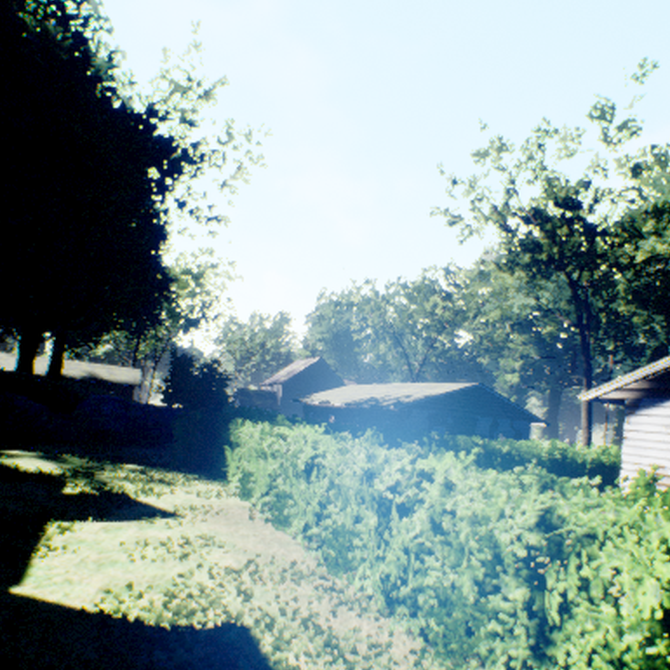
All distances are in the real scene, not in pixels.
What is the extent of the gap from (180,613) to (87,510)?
688cm

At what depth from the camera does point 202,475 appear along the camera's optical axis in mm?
20795

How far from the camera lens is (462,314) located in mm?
67827

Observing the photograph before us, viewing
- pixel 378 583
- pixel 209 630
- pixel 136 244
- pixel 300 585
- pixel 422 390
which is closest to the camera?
pixel 209 630

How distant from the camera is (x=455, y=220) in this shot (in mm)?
44370

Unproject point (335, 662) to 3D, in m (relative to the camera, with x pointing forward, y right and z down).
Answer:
(6.12, 0.00, 3.78)

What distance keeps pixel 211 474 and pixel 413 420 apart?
17171 mm

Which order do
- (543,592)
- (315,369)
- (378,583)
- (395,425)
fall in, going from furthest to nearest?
(315,369) > (395,425) > (378,583) > (543,592)

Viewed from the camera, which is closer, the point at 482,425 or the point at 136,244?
the point at 482,425

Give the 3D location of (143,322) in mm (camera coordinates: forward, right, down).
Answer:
(62436, -20727, -1031)

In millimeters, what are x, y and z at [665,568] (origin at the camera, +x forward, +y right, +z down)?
(4187, 2666, 1885)

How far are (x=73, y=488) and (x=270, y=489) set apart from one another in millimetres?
5563

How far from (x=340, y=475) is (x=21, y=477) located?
35.2 ft

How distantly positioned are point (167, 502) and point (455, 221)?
3531 cm

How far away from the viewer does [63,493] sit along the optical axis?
15022 millimetres

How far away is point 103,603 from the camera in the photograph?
7.35 meters

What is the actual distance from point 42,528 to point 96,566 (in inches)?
110

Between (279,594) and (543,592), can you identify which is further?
(279,594)

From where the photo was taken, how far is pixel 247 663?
5.96 metres

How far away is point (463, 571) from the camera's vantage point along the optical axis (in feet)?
21.3

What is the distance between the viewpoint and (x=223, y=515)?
13.9 m

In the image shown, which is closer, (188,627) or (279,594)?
(188,627)

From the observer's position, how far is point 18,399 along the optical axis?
2811cm
